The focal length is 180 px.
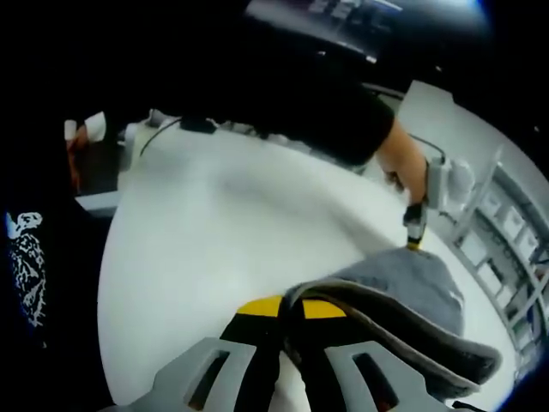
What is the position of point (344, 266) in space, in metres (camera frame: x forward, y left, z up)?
(0.187, -0.063, -0.057)

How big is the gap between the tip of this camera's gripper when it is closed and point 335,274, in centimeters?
4.9

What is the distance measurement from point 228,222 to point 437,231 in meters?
2.748

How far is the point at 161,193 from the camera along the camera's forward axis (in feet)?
0.511

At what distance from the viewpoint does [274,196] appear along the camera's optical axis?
256 mm

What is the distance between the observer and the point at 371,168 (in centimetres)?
253.8

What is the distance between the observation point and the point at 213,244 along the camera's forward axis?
0.454 feet

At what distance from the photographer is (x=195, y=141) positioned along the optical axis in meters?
0.314

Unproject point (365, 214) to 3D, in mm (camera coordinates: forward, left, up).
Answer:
(382, -178, 0)

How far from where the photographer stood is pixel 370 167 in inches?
100.40

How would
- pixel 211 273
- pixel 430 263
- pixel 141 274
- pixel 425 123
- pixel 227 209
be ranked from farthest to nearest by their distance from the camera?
pixel 425 123 → pixel 430 263 → pixel 227 209 → pixel 211 273 → pixel 141 274

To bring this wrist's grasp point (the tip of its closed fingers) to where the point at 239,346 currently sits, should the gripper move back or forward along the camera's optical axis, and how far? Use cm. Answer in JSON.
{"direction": "back", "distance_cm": 7.1}

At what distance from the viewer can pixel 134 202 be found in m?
0.126

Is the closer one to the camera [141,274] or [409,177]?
[141,274]

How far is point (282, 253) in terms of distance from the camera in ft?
0.544

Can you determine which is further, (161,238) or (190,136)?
(190,136)

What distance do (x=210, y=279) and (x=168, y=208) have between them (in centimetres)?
8.5

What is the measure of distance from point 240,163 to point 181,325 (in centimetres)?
27.8

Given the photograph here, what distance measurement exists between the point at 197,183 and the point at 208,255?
112 millimetres

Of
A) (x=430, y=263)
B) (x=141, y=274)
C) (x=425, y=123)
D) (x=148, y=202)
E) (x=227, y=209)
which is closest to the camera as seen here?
(x=141, y=274)

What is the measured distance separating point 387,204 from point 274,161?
1.574 ft

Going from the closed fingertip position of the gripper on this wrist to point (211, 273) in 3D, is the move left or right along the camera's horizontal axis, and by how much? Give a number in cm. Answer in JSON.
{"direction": "left", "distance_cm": 6.5}

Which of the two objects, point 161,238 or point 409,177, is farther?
point 409,177

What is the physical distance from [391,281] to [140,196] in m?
0.269

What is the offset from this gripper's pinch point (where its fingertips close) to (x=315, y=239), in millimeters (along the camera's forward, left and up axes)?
(82, -22, 26)

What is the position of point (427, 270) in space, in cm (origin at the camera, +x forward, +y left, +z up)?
(19.3, -20.1, -8.1)

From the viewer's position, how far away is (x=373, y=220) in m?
0.374
